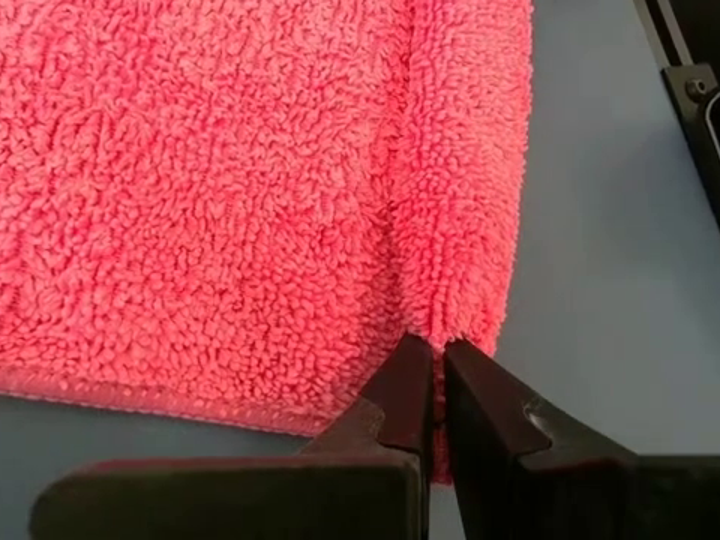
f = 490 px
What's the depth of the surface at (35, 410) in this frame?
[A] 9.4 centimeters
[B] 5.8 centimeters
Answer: A
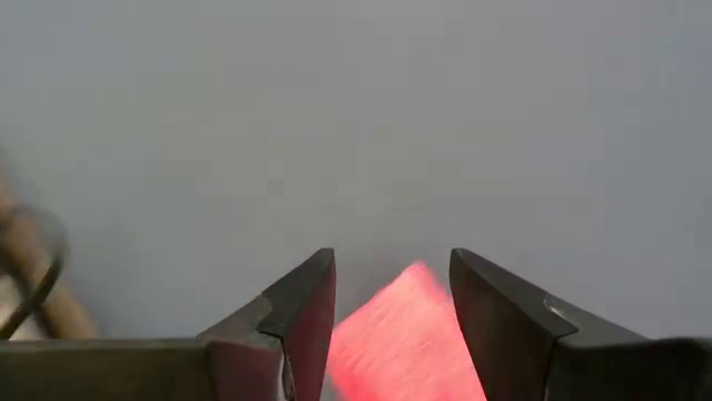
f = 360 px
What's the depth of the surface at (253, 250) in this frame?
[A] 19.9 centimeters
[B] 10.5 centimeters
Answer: A
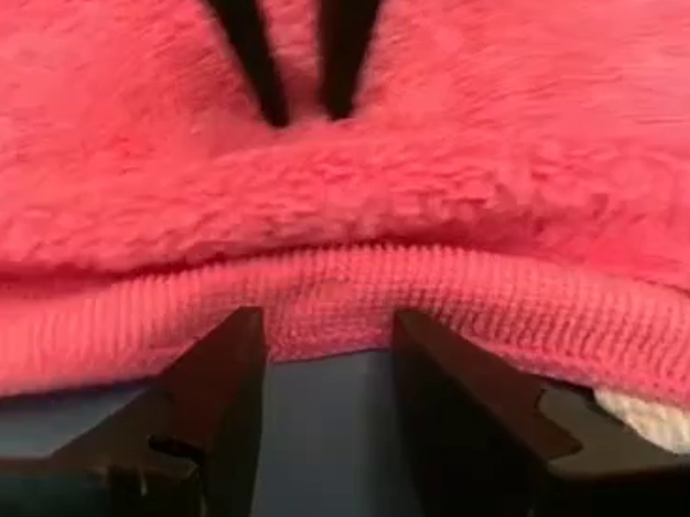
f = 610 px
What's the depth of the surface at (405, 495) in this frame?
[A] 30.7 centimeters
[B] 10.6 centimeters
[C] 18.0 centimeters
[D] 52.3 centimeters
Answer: B
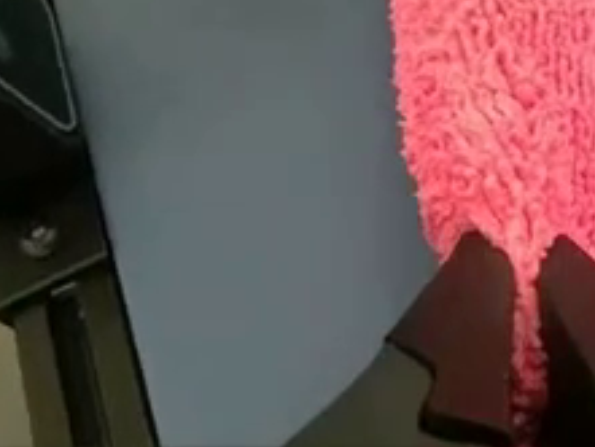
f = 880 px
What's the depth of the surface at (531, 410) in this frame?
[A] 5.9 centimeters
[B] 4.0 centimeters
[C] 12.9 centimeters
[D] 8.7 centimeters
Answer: D
